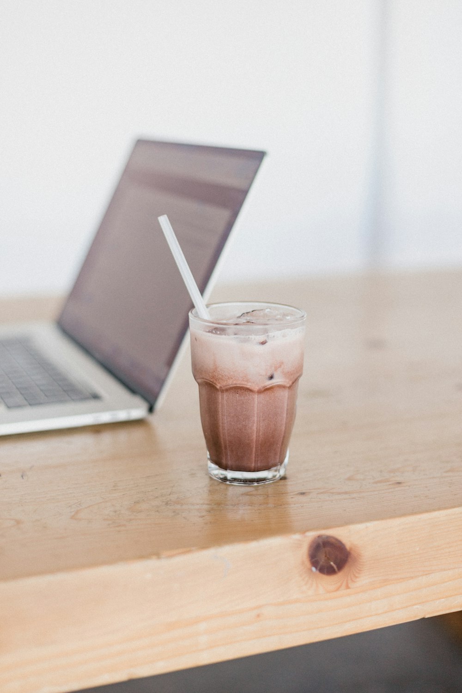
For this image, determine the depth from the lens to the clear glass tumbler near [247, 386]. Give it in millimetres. 788mm.
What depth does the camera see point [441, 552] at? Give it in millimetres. 774mm.
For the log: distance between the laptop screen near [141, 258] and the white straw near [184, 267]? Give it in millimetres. 260mm.
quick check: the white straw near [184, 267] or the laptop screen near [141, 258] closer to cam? The white straw.
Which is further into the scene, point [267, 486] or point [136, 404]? Point [136, 404].
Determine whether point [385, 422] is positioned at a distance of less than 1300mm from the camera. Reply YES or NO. YES.
